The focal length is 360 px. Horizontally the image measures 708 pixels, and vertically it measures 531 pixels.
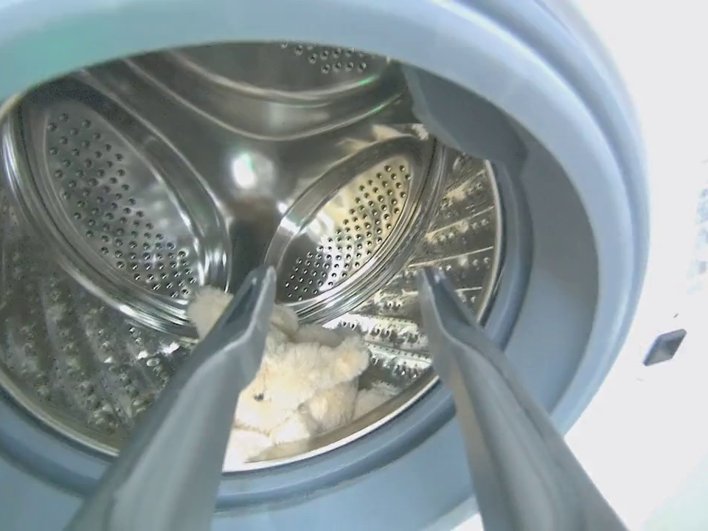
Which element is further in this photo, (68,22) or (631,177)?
(631,177)

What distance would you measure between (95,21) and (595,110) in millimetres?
126

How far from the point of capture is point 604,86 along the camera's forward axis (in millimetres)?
98

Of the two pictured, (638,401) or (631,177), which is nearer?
(631,177)

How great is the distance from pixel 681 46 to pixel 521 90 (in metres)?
0.05

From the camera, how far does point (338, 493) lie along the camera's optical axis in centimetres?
27.4

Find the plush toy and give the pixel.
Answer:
(300, 380)

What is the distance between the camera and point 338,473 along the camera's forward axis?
28.5 centimetres

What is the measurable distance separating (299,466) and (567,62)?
1.010 feet

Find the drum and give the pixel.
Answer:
(128, 206)

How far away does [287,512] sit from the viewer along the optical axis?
0.26 meters

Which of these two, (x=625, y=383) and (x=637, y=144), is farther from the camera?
(x=625, y=383)

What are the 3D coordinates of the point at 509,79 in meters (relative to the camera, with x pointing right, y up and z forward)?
(0.040, 0.048, 0.091)

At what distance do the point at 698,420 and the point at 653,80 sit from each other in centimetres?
22.3

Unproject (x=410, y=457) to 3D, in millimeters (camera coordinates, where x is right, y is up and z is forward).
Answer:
(43, -148, 279)

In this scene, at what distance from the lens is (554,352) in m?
0.21

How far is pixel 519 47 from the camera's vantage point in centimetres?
8.6

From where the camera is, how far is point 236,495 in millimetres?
268

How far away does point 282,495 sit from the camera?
0.27 metres
